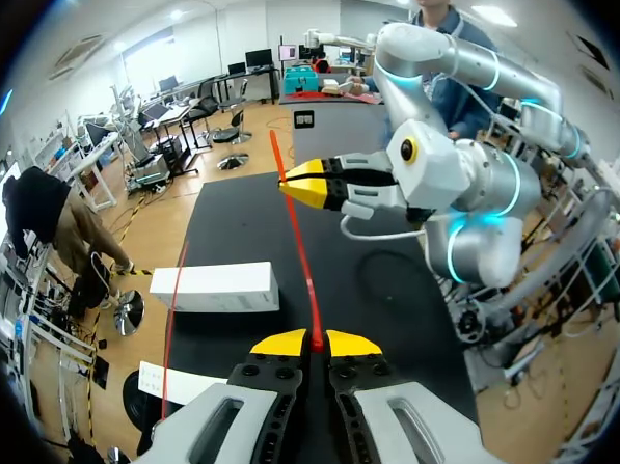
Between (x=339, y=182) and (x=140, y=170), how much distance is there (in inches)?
108.47

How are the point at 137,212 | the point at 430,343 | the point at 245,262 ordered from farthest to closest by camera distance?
the point at 137,212
the point at 245,262
the point at 430,343

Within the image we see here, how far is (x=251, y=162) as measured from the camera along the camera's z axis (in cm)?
241.6

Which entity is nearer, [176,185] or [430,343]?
[430,343]

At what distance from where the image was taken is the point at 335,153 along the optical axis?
1.79m

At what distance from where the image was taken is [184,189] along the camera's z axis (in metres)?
2.09

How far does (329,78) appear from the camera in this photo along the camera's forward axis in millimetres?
2104

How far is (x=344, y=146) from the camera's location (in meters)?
1.75

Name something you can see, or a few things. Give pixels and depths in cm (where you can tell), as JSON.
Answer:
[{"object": "white box", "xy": [213, 285], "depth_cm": 38.1}, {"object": "tape", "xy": [302, 262]}]

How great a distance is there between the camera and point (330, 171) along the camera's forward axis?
0.737 feet

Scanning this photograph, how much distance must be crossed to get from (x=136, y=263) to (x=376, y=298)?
1959 millimetres

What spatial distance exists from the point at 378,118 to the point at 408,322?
1625 mm

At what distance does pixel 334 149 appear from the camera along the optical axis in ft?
5.81

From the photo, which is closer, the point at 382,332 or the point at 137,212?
the point at 382,332

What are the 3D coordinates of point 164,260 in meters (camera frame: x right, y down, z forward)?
(-1.188, 0.220, 1.503)

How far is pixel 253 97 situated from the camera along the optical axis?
3945mm

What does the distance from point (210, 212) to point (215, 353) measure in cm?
45.2

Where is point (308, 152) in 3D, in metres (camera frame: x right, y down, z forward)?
(-0.013, -0.676, 1.777)
